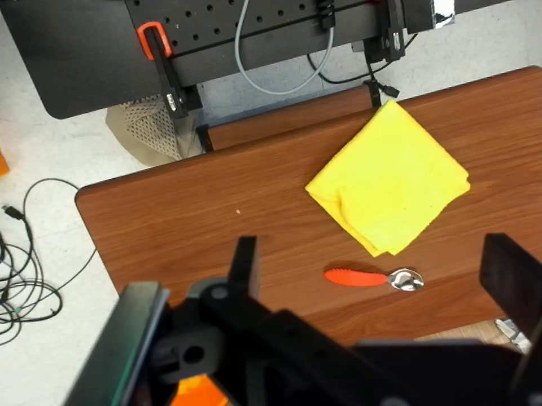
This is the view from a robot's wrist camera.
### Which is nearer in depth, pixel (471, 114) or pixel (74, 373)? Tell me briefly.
Measured from the camera, the closer of pixel (471, 114) and pixel (74, 373) is pixel (471, 114).

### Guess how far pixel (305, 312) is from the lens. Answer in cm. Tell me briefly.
Pixel (305, 312) is at a depth of 59.4 centimeters.

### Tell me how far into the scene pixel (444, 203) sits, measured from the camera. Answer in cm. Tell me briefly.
The camera is separated from pixel (444, 203) by 52.7 centimeters.

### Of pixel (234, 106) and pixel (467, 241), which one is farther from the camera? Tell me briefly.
When pixel (467, 241) and pixel (234, 106) are compared by camera distance, the farther is pixel (234, 106).

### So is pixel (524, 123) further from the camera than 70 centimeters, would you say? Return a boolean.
false

